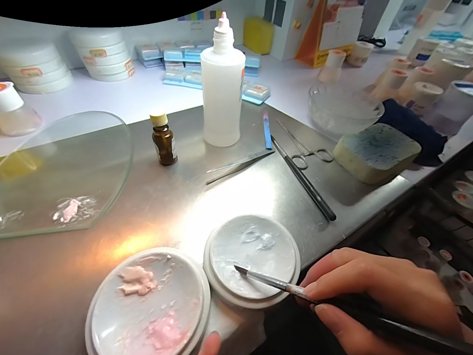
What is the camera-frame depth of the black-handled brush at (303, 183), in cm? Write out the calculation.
Edge pixels: (270, 135), (334, 221)
True size across the line of sight ≈ 15.0 cm
Apparent size = √((334 - 270)² + (221 - 135)²) = 107 px
Focal length ≈ 210 px
Depth = focal length · true size / apparent size = 210 · 15.0 / 107 = 29.4 cm
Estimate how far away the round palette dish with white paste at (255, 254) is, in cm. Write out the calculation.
Edge pixels: (203, 261), (300, 261)
True size across the line of sight ≈ 9.5 cm
Apparent size = 300 - 203 = 97 px
Depth = focal length · true size / apparent size = 210 · 9.5 / 97 = 20.6 cm
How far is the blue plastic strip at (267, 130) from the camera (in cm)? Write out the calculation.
Edge pixels: (265, 110), (269, 149)
True size across the line of sight ≈ 6.8 cm
Apparent size = √((269 - 265)² + (149 - 110)²) = 39 px
Depth = focal length · true size / apparent size = 210 · 6.8 / 39 = 36.6 cm
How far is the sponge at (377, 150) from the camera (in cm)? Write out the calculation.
Edge pixels: (344, 135), (395, 176)
True size across the line of sight ≈ 10.1 cm
Apparent size = √((395 - 344)² + (176 - 135)²) = 65 px
Depth = focal length · true size / apparent size = 210 · 10.1 / 65 = 32.6 cm
